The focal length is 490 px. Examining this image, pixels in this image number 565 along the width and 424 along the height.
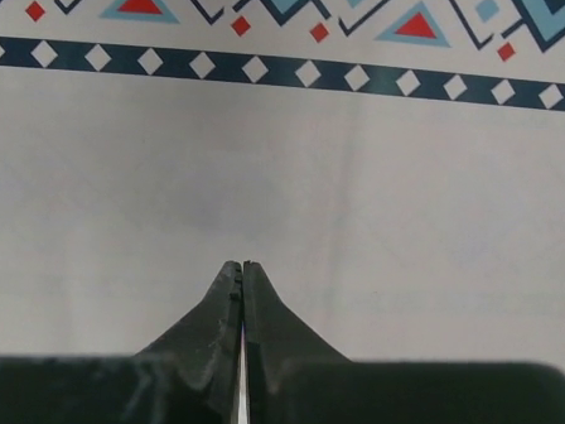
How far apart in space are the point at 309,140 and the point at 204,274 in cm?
6.6

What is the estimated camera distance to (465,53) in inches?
7.03

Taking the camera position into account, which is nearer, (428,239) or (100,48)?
(100,48)

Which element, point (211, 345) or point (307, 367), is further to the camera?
point (211, 345)

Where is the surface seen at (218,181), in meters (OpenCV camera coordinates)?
(-0.024, -0.012, 0.183)

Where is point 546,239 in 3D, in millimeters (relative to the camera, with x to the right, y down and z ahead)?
(106, 11, 204)

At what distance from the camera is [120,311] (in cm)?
19.5

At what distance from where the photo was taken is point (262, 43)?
0.170m

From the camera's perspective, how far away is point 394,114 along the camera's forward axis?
0.182 meters

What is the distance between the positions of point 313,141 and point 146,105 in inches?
2.43

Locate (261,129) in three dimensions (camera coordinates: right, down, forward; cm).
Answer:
(-0.8, -3.0, 17.9)

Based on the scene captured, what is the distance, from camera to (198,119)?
0.577 ft

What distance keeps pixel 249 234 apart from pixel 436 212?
0.074 meters

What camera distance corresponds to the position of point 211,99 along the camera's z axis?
174 mm

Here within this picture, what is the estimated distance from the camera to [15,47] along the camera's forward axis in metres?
0.162

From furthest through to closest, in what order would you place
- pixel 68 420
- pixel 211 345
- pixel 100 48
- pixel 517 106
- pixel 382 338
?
pixel 382 338, pixel 517 106, pixel 100 48, pixel 211 345, pixel 68 420

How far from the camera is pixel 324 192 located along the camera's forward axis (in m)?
0.189

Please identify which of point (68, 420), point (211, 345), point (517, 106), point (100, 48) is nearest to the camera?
point (68, 420)

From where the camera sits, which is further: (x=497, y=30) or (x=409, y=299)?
(x=409, y=299)

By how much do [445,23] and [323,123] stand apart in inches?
2.12

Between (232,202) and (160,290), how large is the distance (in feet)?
0.154

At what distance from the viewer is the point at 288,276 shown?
7.79 inches

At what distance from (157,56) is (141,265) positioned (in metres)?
0.080
